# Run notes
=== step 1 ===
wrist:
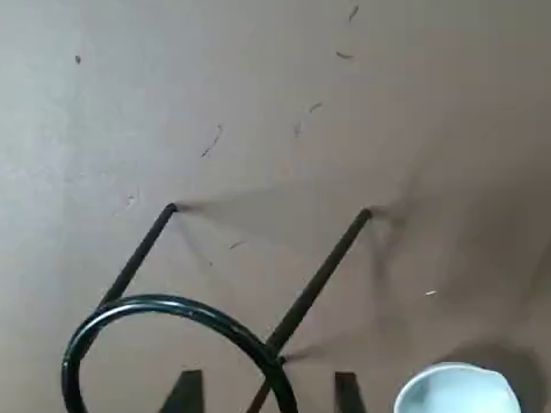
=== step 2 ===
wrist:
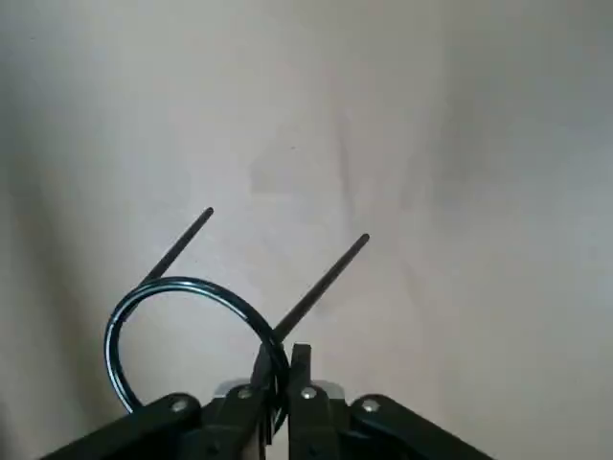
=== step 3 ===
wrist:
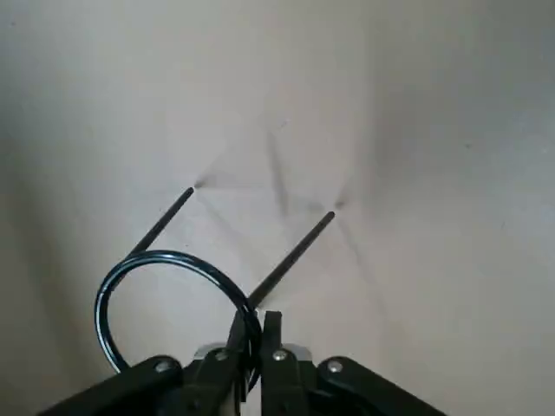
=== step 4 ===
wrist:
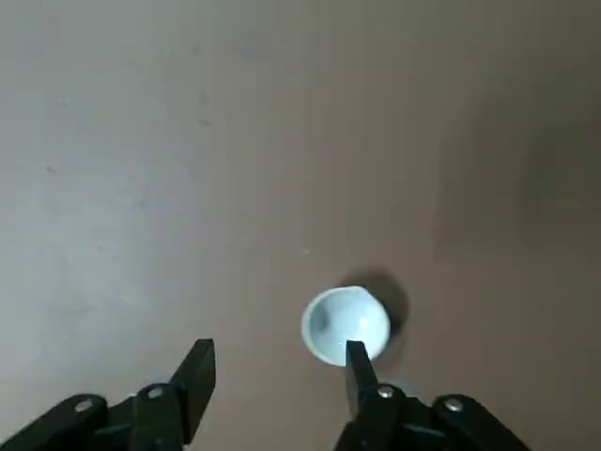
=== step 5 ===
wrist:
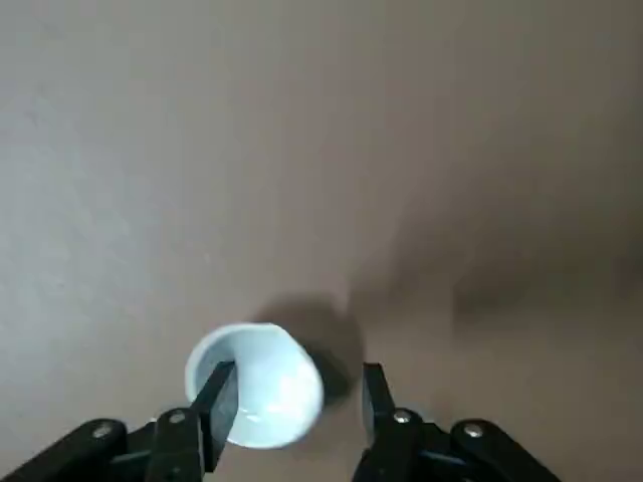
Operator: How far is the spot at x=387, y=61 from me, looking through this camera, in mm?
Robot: The camera is 173 mm from the spot at x=387, y=61.
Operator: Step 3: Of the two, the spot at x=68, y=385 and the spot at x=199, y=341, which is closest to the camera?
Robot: The spot at x=199, y=341 is nearer.
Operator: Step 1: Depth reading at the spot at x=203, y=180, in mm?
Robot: 253 mm or so.
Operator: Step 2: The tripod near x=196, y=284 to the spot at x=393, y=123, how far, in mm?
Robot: Close to 194 mm.
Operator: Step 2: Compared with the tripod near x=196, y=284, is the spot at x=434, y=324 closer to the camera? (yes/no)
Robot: no
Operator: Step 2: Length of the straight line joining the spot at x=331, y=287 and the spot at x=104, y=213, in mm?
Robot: Straight line: 214 mm.
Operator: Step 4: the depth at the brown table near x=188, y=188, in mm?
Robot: Roughly 302 mm from the viewpoint.
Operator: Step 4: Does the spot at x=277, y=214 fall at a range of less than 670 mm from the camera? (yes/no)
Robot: yes
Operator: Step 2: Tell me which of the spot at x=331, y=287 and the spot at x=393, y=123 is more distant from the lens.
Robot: The spot at x=331, y=287 lies farther out.
